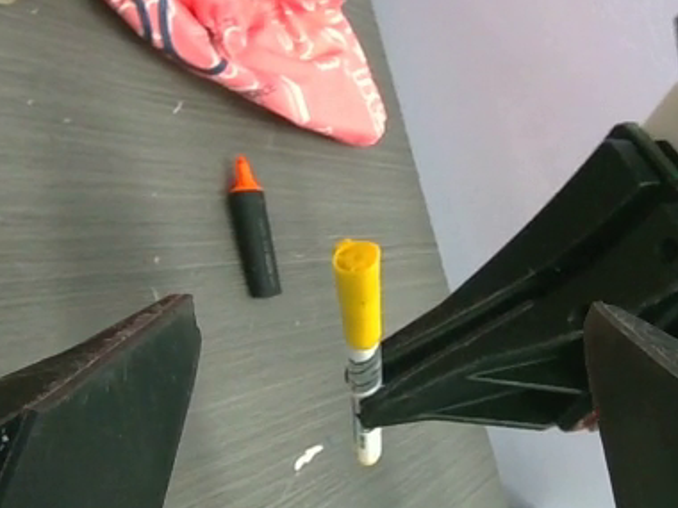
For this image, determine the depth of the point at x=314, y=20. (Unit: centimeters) 57.4 cm
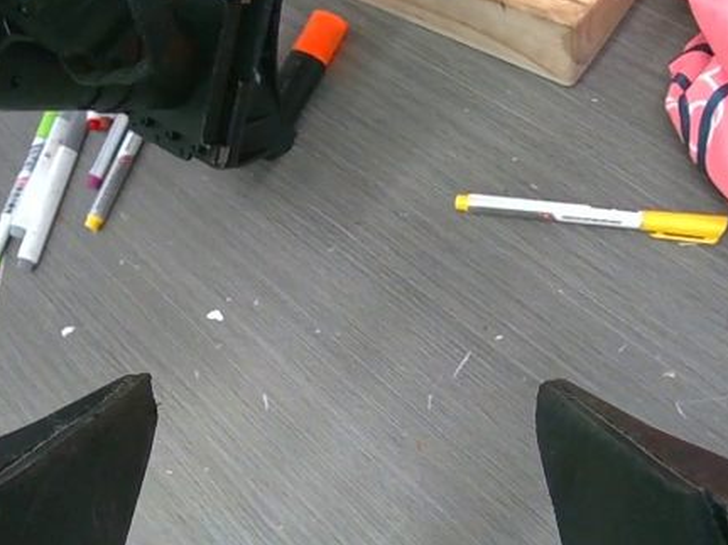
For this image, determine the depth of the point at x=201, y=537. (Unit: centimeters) 36.0 cm
